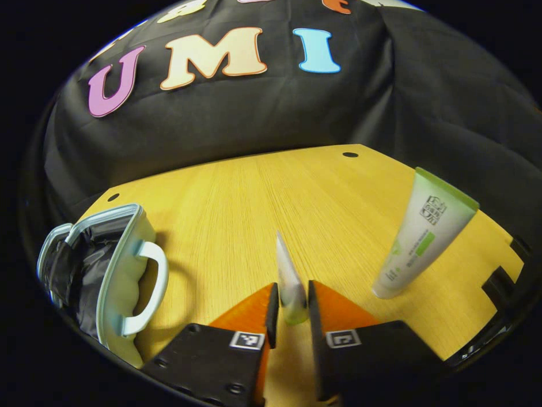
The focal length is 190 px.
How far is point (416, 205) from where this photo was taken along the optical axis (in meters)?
0.10

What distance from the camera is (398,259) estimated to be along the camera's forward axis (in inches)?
4.79

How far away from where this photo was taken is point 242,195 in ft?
1.30

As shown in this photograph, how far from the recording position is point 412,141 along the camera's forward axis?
1.970ft

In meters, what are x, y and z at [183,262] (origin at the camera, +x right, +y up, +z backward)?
(-0.132, -0.096, -0.238)

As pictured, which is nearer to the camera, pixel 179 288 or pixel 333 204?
pixel 179 288

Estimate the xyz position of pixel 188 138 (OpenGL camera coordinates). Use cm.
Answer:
(-29.2, 25.3, -56.2)

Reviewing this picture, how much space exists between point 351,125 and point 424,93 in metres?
0.48

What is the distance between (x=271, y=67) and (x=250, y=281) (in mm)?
688

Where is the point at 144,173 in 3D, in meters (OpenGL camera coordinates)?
(-0.495, 0.129, -0.583)

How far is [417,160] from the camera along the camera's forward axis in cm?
64.1

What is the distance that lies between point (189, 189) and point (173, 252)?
9.52 inches

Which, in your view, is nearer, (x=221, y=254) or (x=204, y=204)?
(x=221, y=254)

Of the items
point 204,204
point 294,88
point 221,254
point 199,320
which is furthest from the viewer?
point 294,88

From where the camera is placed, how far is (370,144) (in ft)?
2.08

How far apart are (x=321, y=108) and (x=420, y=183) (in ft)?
2.02

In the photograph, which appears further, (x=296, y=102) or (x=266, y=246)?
(x=296, y=102)

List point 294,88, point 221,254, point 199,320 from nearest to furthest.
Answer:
1. point 199,320
2. point 221,254
3. point 294,88

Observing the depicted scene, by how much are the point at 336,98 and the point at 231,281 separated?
712 millimetres

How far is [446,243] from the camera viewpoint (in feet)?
0.26

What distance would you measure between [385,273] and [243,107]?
641 mm

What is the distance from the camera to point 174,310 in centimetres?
16.6

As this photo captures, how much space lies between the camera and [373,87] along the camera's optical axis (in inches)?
20.33
